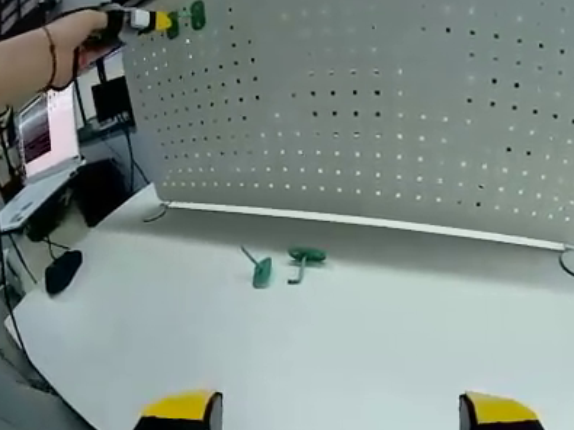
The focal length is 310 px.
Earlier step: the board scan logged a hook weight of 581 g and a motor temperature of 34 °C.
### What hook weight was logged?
The logged hook weight was 581 g.

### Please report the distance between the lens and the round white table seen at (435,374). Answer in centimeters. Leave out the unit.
20.7

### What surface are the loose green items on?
A white tabletop

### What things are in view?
In view are a grey pegboard, green hook-like pieces, a white table, a laptop, a dark mouse, cables, a person's arm holding a yellow-tipped tool, and yellow-and-black gripper fingers.

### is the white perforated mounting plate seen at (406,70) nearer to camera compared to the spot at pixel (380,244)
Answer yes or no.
Yes.

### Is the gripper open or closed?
The gripper is open, with its two yellow-tipped fingers wide apart.

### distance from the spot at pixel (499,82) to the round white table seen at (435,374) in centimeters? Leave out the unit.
29.9

